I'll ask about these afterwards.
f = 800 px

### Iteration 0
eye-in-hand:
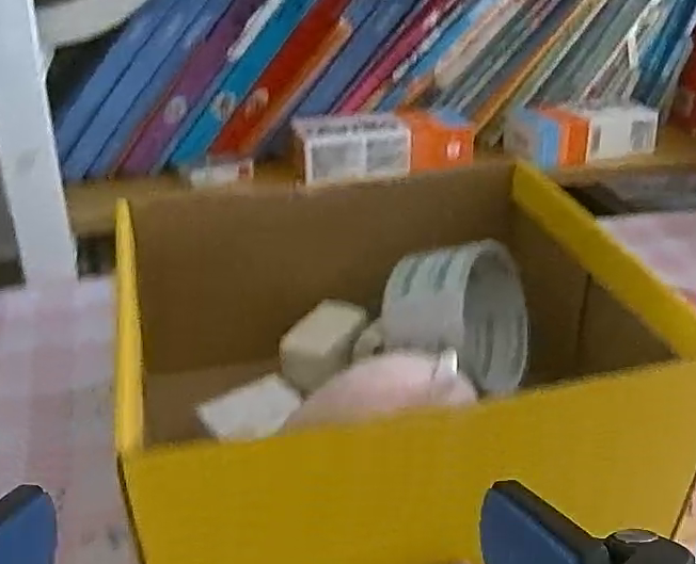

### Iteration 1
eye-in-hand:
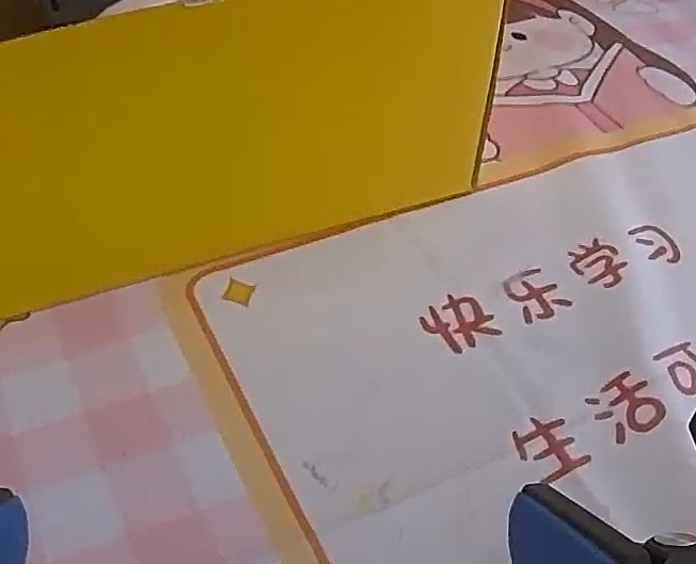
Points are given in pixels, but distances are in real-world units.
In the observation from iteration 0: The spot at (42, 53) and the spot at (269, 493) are 417 millimetres apart.
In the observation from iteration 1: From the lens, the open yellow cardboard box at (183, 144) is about 277 millimetres away.
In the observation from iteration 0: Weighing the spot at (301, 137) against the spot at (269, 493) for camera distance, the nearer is the spot at (269, 493).
